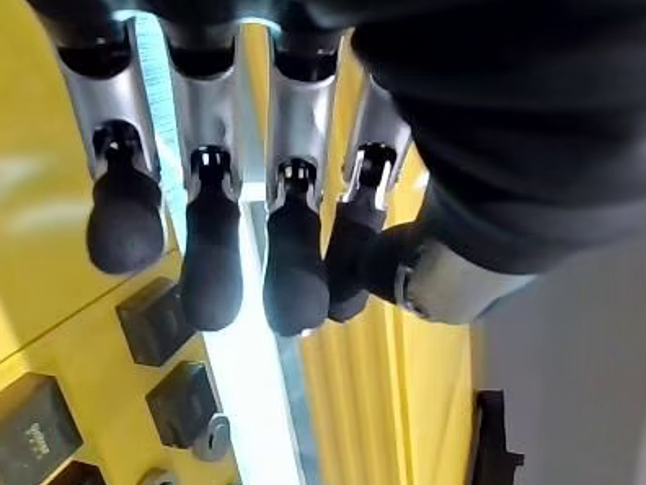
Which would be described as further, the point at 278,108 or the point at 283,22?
the point at 278,108

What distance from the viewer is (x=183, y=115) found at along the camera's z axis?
0.120 metres

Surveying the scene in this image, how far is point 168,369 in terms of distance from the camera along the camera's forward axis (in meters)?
0.787

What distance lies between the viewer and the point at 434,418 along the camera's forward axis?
33.2cm

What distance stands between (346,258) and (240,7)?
0.233ft

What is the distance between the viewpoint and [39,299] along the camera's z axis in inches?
22.84

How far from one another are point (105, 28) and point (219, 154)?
0.042 metres

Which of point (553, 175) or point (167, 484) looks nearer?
point (553, 175)

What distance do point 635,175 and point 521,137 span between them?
0.014 metres

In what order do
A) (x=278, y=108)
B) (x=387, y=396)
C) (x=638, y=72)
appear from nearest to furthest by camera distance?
1. (x=638, y=72)
2. (x=278, y=108)
3. (x=387, y=396)

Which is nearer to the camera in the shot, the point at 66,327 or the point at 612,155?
the point at 612,155

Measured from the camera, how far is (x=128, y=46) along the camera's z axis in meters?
0.098

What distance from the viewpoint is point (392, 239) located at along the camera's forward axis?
0.124 metres

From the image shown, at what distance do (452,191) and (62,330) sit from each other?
0.639 m

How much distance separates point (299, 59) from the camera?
0.111 meters

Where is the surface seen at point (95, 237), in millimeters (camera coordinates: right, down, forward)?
(-46, -1, 97)

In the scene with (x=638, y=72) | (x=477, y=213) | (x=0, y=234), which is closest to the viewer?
(x=638, y=72)

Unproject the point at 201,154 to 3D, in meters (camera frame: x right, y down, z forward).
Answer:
(-0.030, -0.021, 0.122)

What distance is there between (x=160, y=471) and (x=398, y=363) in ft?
2.190

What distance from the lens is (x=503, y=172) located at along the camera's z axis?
0.246 feet

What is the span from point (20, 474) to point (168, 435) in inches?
10.20

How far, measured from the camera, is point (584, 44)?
5.6 centimetres

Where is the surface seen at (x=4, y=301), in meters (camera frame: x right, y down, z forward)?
(-0.362, 0.066, 0.540)
